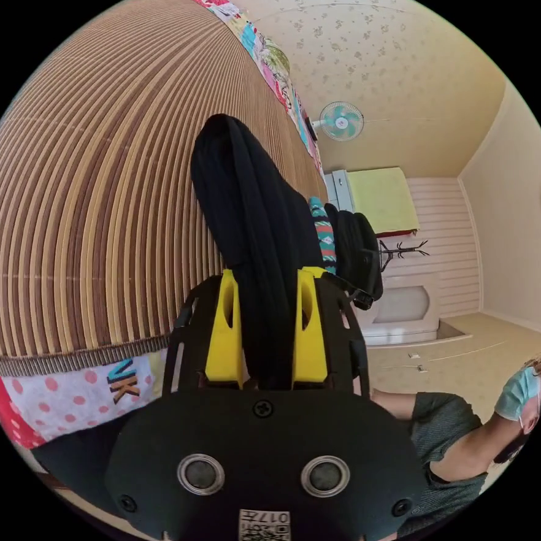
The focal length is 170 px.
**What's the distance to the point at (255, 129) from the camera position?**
393 mm

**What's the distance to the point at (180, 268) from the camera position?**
192 mm

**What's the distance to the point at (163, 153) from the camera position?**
166 mm

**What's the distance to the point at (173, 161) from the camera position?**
183 mm

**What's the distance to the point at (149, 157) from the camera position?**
150 mm

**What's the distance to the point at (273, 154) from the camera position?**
499 mm

